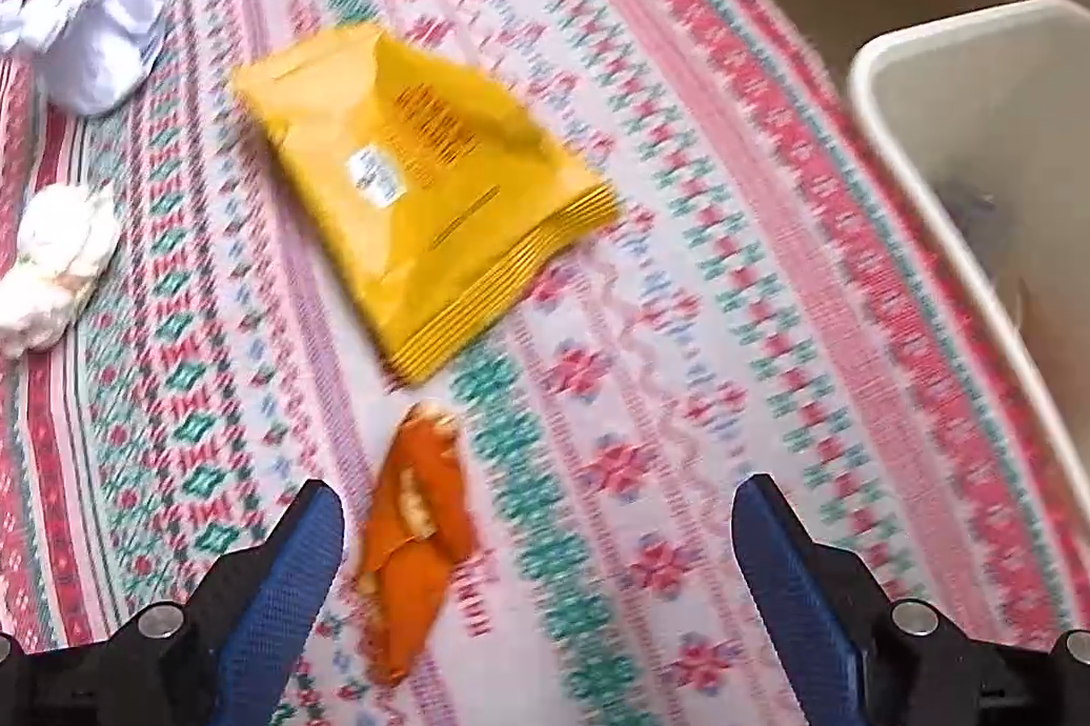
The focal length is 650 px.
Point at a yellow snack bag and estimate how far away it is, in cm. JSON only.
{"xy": [426, 187], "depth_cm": 19.3}
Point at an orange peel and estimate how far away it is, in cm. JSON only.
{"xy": [416, 535], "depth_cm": 15.5}
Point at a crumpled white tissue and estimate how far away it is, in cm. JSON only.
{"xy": [53, 271], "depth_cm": 17.8}
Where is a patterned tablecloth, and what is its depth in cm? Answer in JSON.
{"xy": [658, 303], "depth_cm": 18.6}
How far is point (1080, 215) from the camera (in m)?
0.29
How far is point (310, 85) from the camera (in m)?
0.20
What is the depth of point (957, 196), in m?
0.37
